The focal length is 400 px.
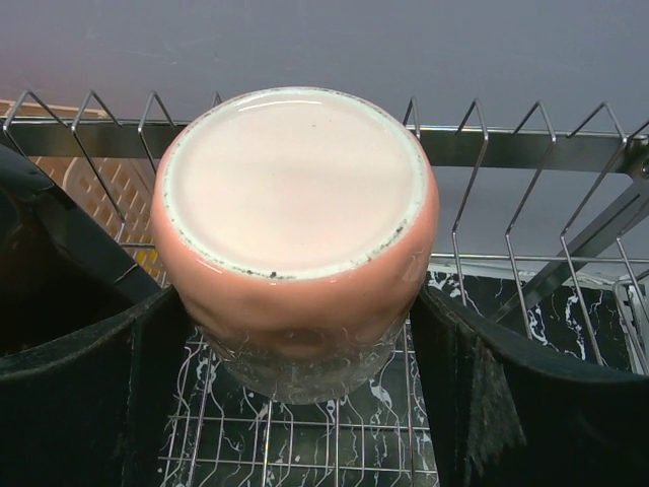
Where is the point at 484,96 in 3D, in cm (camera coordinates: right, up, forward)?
(14.2, 13.5, 35.5)

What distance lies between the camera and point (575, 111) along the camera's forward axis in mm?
357

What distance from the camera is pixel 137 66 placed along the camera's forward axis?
14.45 inches

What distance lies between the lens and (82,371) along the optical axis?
7.6 cm

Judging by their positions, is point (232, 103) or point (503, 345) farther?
point (232, 103)

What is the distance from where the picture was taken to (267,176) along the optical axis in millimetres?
106

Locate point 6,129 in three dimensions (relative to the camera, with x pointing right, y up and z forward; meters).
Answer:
(-0.161, 0.060, 0.200)

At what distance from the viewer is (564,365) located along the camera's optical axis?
0.07 metres

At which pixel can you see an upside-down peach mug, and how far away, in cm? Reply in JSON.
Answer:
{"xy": [294, 203], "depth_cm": 10.2}

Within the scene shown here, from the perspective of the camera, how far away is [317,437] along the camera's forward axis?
0.46 metres

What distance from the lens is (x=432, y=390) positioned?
0.409 ft

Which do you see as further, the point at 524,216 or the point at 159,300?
the point at 524,216

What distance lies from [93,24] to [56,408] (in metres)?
0.38

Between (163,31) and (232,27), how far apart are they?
6.2cm

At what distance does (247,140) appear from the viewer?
113 millimetres

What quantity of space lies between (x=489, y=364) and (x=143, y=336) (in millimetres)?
84

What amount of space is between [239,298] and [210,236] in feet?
0.05

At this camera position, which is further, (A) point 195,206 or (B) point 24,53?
(B) point 24,53
